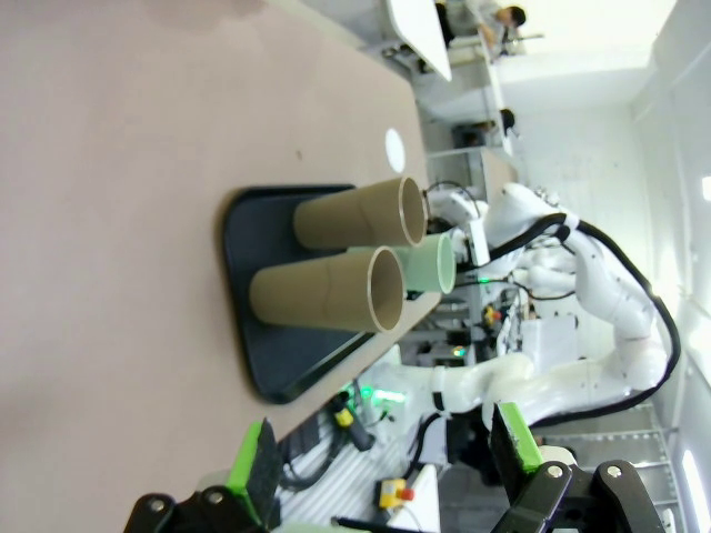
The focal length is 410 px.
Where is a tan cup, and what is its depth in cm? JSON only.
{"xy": [344, 291], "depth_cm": 37.5}
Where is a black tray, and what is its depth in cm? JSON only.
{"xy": [287, 358], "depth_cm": 50.1}
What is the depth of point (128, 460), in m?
0.291
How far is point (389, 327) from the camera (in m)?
0.409
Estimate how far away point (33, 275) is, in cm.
23.7
